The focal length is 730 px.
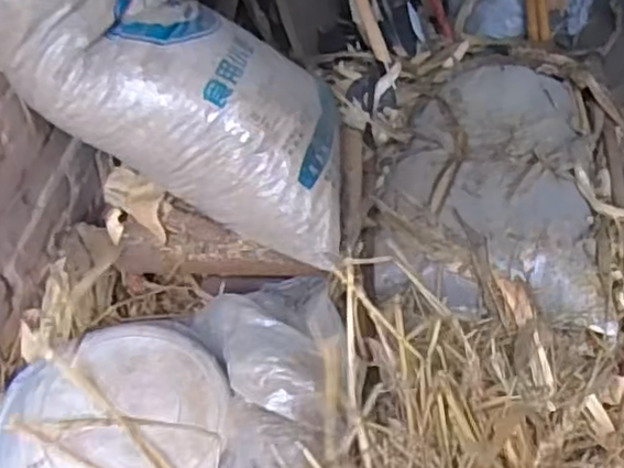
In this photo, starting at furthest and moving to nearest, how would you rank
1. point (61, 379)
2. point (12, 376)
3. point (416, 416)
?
point (12, 376)
point (61, 379)
point (416, 416)

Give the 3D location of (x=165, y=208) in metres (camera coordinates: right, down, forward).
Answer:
(-0.218, -0.039, 1.163)

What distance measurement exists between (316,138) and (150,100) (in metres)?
0.240

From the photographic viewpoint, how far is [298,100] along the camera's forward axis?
112.4cm

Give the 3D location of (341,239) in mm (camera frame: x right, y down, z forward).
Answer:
(50, 8, 1130)

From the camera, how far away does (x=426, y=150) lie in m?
1.395

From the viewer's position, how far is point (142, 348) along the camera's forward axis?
0.978 m

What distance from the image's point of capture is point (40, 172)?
112.8 centimetres

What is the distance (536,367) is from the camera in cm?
112.0

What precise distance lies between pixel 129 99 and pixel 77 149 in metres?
0.257

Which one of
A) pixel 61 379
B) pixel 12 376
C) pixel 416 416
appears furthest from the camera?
pixel 12 376

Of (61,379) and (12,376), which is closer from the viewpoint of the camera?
(61,379)

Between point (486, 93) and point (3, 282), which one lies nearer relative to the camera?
point (3, 282)

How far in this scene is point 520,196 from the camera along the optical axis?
4.126ft

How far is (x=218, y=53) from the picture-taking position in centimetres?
107.1

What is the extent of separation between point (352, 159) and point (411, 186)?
0.453ft

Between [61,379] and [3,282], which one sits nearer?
[61,379]

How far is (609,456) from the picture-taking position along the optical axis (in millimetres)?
1000

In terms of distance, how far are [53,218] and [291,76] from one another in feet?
1.373

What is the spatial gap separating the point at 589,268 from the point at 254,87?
60.5 centimetres

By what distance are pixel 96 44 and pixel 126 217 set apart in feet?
0.907

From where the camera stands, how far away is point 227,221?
1.133 meters

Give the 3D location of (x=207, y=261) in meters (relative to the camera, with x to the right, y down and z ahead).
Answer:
(-0.152, 0.041, 1.133)
